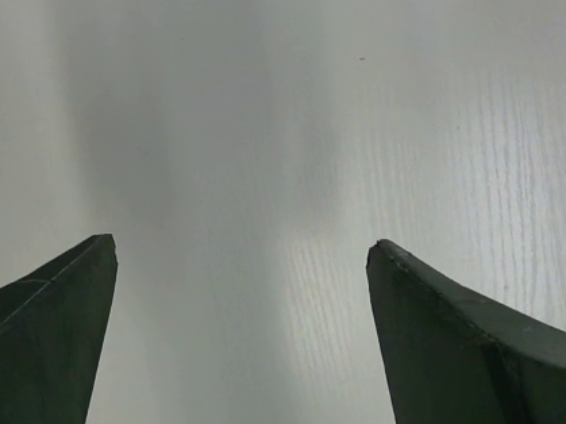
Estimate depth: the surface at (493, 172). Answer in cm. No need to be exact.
29 cm
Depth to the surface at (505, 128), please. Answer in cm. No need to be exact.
28 cm
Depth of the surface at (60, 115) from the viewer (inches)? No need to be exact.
11 in
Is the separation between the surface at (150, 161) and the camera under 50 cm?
yes
